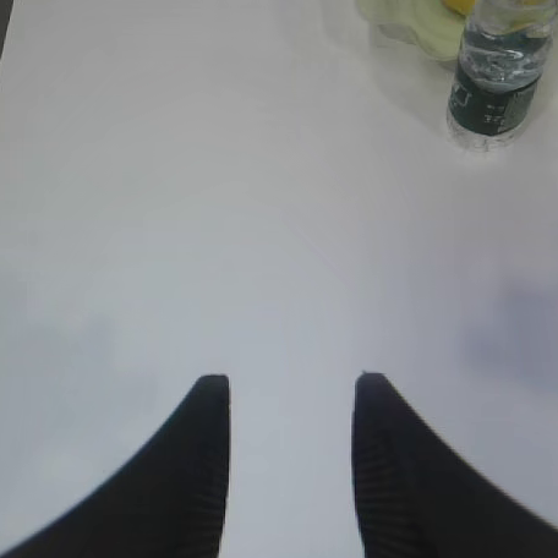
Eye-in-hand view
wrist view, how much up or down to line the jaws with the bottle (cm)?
6.3 centimetres up
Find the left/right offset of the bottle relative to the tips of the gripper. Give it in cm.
14.2 centimetres to the right
